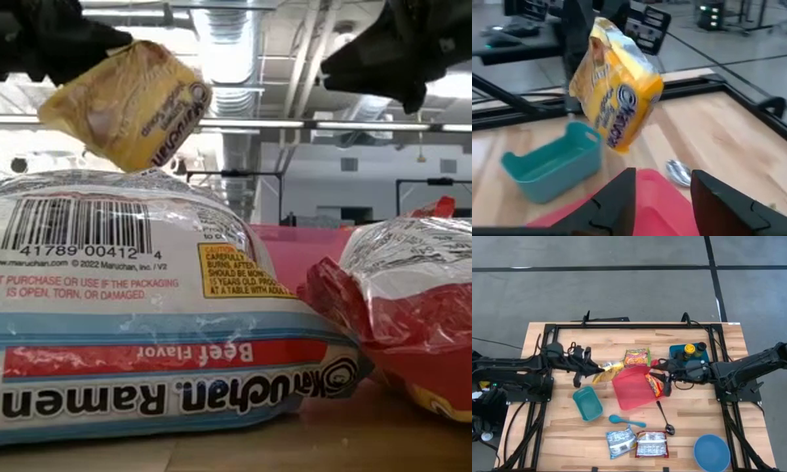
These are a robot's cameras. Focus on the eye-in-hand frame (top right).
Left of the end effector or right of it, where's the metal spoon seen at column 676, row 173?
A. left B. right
B
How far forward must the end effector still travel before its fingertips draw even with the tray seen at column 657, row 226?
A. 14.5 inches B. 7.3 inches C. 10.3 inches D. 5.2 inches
B
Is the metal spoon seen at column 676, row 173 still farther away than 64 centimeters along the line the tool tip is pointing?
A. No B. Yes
A
